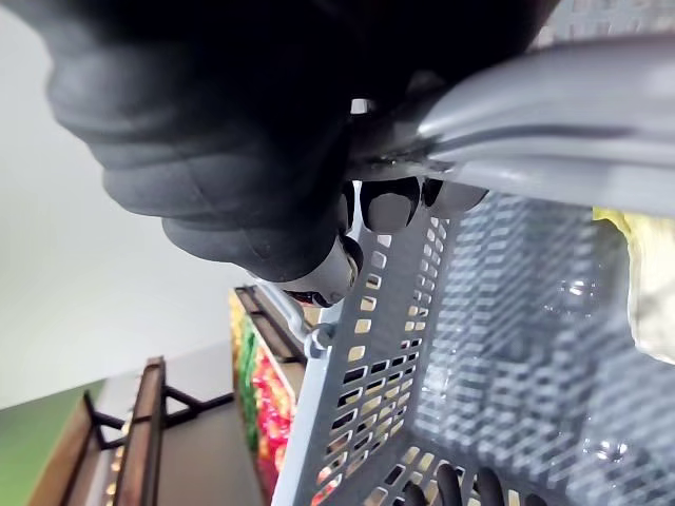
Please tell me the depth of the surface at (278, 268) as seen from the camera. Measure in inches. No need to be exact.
The surface at (278, 268) sits about 3 inches away.

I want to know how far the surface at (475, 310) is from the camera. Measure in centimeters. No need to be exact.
Looks like 30 centimeters.

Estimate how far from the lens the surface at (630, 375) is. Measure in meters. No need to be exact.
Estimated at 0.23 meters.

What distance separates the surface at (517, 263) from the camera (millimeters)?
285 millimeters from the camera.

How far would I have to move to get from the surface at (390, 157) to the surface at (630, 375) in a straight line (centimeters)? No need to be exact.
Just about 27 centimeters.

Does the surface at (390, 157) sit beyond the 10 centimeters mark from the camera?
no

